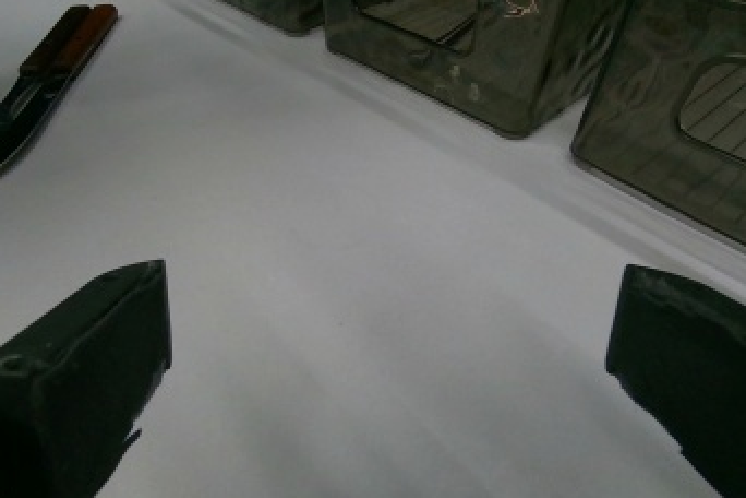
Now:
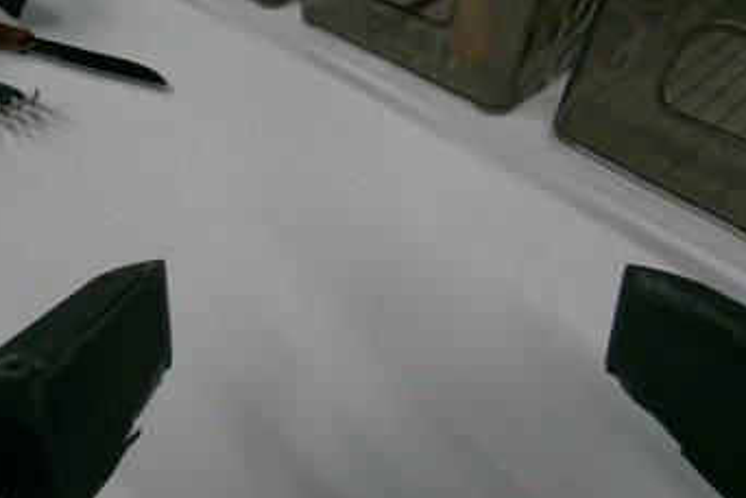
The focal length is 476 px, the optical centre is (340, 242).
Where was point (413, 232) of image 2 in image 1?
[434, 252]
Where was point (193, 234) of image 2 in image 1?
[222, 252]
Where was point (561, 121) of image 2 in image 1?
[579, 146]
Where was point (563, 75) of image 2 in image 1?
[580, 101]
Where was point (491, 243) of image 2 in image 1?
[511, 264]
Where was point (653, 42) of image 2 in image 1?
[667, 72]
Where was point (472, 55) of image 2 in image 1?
[490, 83]
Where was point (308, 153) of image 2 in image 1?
[332, 176]
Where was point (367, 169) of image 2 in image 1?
[389, 191]
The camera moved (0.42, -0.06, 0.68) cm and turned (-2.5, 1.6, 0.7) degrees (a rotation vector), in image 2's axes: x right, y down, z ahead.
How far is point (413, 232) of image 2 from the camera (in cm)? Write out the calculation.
Match in image 1: (434, 252)
Lens distortion: small
Without the rotation = (434, 252) rotated by (2.5, -1.6, -0.7) degrees = (420, 230)
Parallax in x = 420 - 413 = 7 px, too small to triangulate
Depth by eye ≈ 17.6 cm
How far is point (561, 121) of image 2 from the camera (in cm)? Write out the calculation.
Match in image 1: (579, 146)
Lens distortion: small
Without the rotation = (579, 146) rotated by (2.5, -1.6, -0.7) degrees = (564, 123)
Parallax in x = 564 - 561 = 3 px, too small to triangulate
Depth by eye ≈ 20.3 cm
